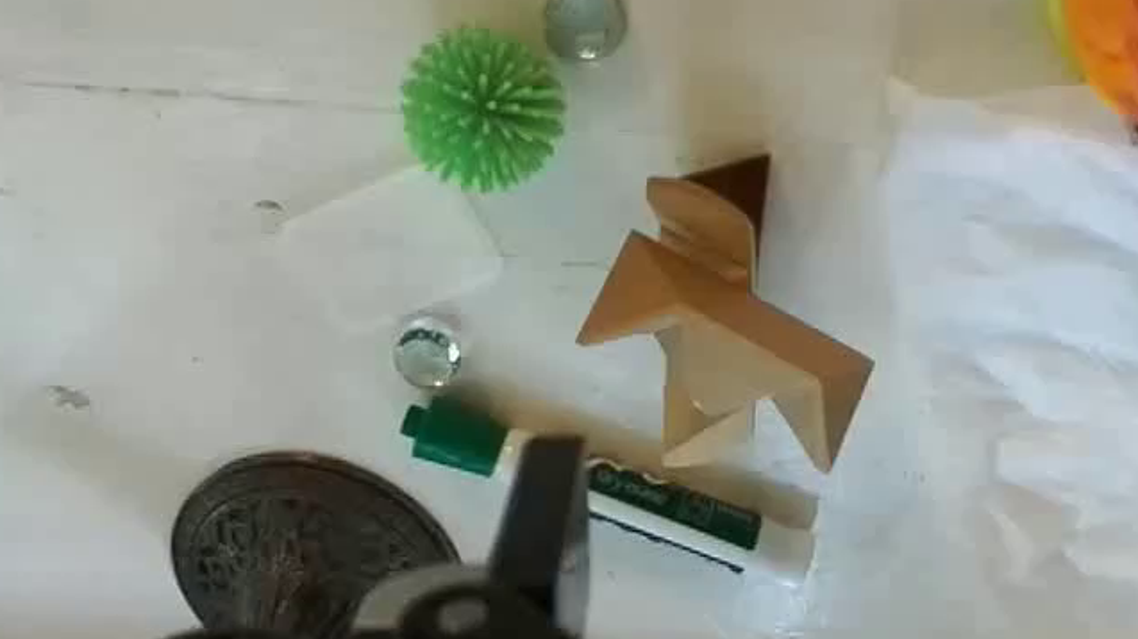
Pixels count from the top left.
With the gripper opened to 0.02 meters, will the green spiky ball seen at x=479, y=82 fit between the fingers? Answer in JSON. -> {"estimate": false}
